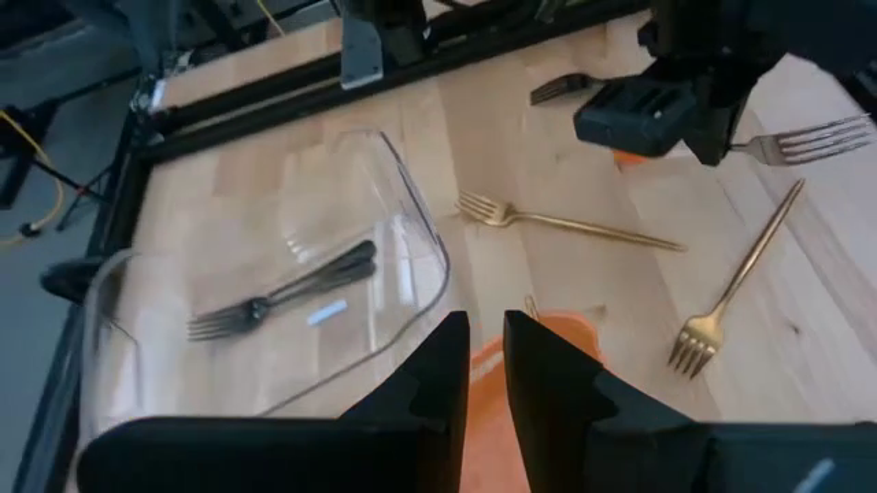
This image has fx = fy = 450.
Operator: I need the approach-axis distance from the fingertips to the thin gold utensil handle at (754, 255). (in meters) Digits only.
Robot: 0.20
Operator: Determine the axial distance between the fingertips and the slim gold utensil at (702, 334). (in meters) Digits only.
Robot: 0.16
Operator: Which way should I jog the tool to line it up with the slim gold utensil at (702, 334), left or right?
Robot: right
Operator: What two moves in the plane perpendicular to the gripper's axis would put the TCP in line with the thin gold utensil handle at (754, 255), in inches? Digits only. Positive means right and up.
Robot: (8, -2)
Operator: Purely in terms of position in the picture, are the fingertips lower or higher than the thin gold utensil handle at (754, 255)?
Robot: lower
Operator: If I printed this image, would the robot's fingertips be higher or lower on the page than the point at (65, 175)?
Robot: lower
